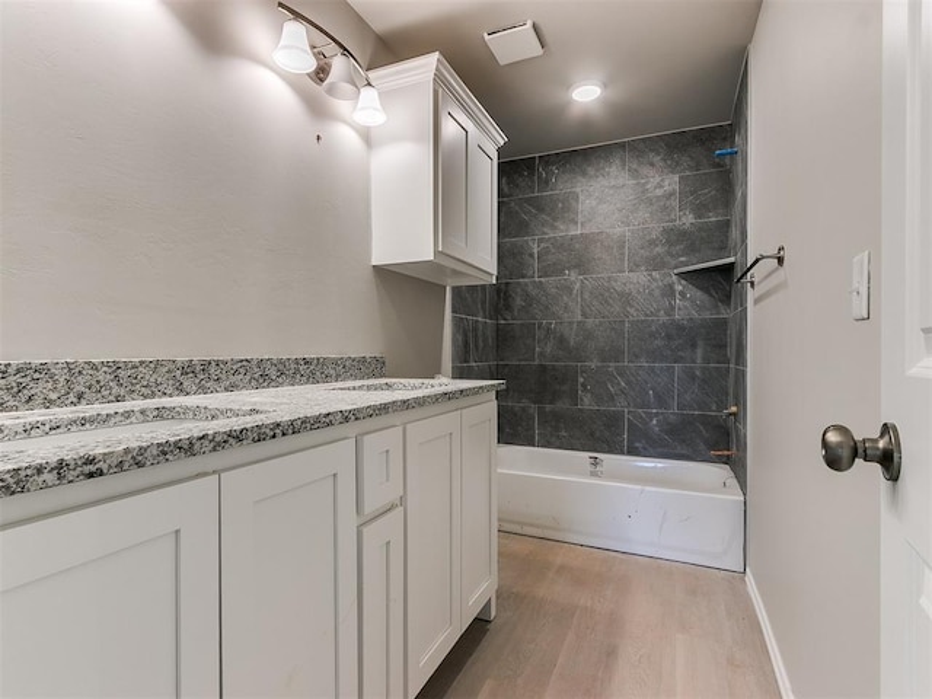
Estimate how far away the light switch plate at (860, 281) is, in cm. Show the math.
Edge pixels: (860, 252), (860, 321)
True size ≈ 12.5 cm
Apparent size = 321 − 252 = 69 px
Focal length ≈ 480 px
Distance from the camera = focal length × true size ÷ apparent size = 480 × 12.5 ÷ 69 = 87.0 cm
